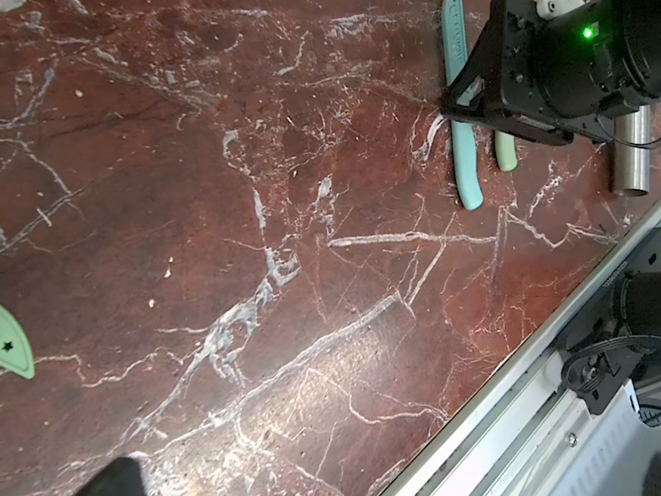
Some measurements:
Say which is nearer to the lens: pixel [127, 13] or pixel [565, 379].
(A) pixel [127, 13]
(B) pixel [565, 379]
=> (A)
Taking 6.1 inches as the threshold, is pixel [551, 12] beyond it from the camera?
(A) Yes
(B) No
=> (A)
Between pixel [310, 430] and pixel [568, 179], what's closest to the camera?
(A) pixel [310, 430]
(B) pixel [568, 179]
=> (A)
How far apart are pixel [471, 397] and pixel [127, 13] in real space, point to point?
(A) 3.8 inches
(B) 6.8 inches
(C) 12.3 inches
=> (C)
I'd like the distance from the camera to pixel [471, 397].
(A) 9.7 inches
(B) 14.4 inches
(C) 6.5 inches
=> (B)
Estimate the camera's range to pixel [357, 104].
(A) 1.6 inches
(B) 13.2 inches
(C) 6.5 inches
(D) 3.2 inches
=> (B)
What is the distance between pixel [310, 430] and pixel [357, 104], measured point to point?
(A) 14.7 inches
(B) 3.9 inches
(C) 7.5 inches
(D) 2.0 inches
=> (C)
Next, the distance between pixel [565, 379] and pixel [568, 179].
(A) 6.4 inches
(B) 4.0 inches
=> (A)
